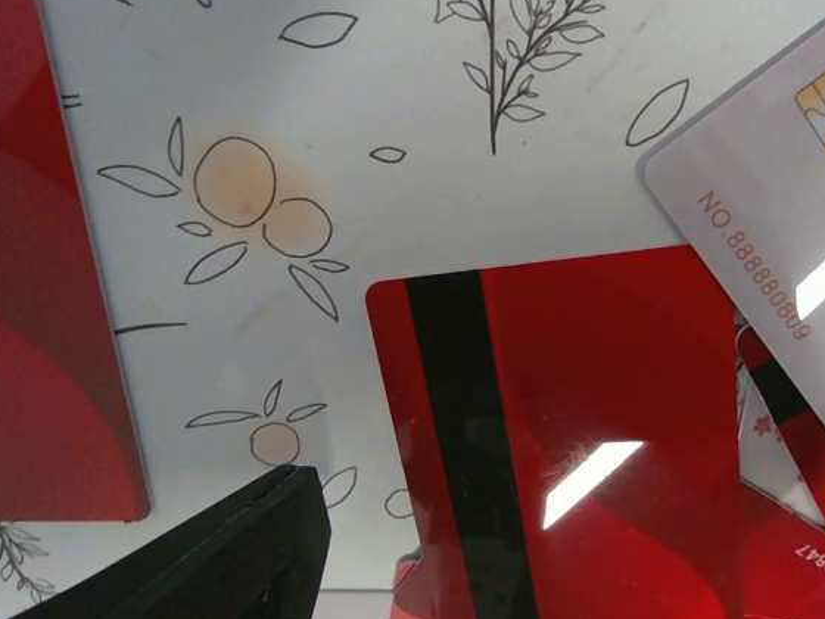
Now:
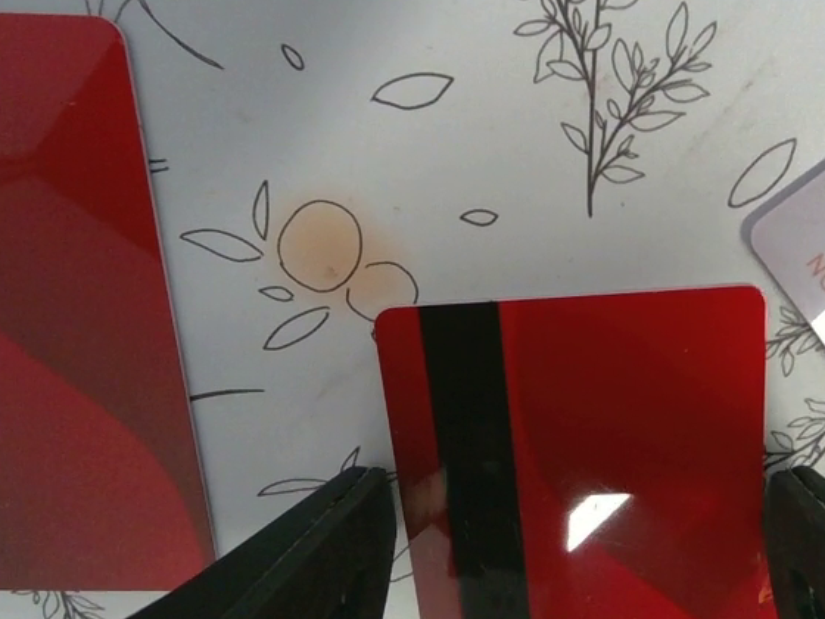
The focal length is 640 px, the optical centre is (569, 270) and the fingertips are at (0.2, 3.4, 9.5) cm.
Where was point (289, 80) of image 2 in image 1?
[197, 17]
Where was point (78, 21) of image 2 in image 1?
out of view
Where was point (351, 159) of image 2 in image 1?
[261, 97]
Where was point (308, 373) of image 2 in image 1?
[229, 307]
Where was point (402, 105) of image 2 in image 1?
[309, 43]
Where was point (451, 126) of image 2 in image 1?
[357, 64]
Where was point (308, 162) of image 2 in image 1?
[220, 99]
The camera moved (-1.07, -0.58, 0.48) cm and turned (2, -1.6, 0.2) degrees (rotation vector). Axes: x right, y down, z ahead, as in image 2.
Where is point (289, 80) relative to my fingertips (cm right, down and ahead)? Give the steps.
Match in image 1: (197, 17)
Lens distortion: small
Without the rotation = (197, 17) rotated by (-2, 1.6, -0.2) degrees = (224, 47)
Disparity in x = 224 - 289 = -65 px
Pixels from centre = 224 - 569 = -345 px
Depth = (focal length * move right - pixels from centre * move ahead) / disparity = (640 * (-1.07) - (-345) * 0.48) / (-65) = (-684.8 - (-165.6)) / (-65) = -519.2 / (-65) = 8.0 cm
Right of the camera = (x - centre x) * depth / focal length = (289 - 569) * 8.0 / 640 = -3.5 cm
Down from the camera = (y - centre y) * depth / focal length = (80 - 270) * 8.0 / 640 = -2.4 cm
From the fingertips = (right, down, depth) - fingertips = (-3.5, -2.4, 8.0) - (0.2, 3.4, 9.5) = (-3.7, -5.8, -1.5) cm
If I closed now, would that point be between the fingertips? no
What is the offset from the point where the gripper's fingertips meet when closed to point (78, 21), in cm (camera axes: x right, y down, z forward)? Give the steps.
Match in image 1: out of view, so can't triangulate
Estimated depth ≈ 7.5 cm
Right of the camera = (x - centre x) * depth / focal length = (78 - 569) * 7.5 / 640 = -5.8 cm
Down from the camera = (y - centre y) * depth / focal length = (21 - 270) * 7.5 / 640 = -2.9 cm
From the fingertips = (right, down, depth) - fingertips = (-5.8, -2.9, 7.5) - (0.2, 3.4, 9.5) = (-6.0, -6.3, -2.0) cm
If I closed now, would that point be between the fingertips? no
